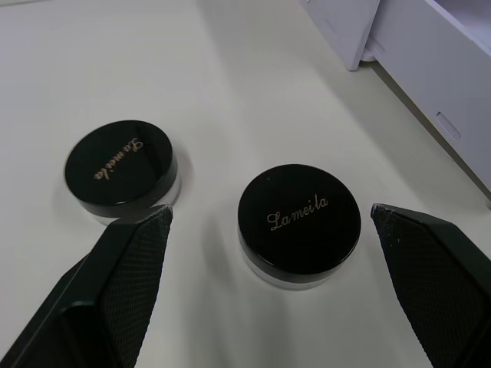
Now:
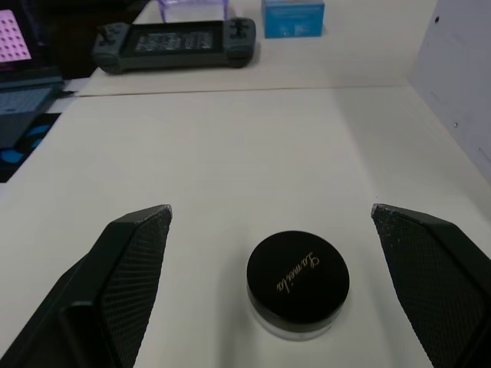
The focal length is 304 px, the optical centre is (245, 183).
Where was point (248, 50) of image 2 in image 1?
out of view
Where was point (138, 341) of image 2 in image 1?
on the gripper
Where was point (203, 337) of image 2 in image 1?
[43, 260]
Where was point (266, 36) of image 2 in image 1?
out of view
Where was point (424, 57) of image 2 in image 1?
out of view
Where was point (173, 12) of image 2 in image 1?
out of view
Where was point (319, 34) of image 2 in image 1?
out of view
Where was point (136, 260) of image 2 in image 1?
on the gripper
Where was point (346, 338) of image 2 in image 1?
[189, 228]
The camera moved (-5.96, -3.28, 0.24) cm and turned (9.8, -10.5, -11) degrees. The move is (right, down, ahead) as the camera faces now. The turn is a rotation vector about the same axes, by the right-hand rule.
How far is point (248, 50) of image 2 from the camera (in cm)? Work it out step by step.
In image 1: out of view, so can't triangulate
Estimated depth ≈ 37.1 cm
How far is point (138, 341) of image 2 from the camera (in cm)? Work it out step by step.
In image 1: it moves with the camera, so can't triangulate
Estimated depth ≈ 7.2 cm
